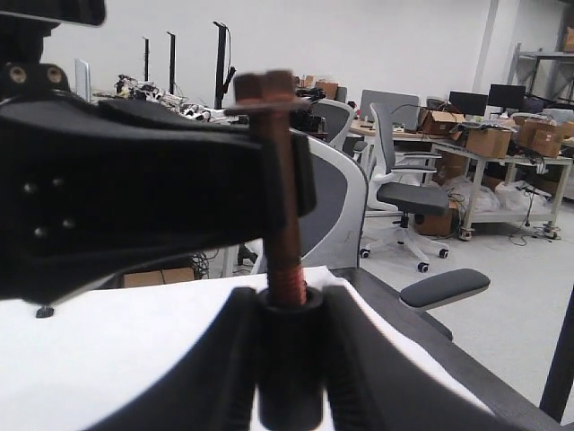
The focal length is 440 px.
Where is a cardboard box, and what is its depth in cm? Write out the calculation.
Position in the image: (489, 143)
Edges: (486, 157), (490, 128)
Span in pixels = √((490 − 486)² + (157 − 128)²) = 29 px
True span ≈ 21.2 cm
Depth = focal length × true span ÷ span in pixels = 440 × 21.2 ÷ 29 = 321.7 cm
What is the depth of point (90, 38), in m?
4.27
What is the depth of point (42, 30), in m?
0.17
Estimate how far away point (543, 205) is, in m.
3.70
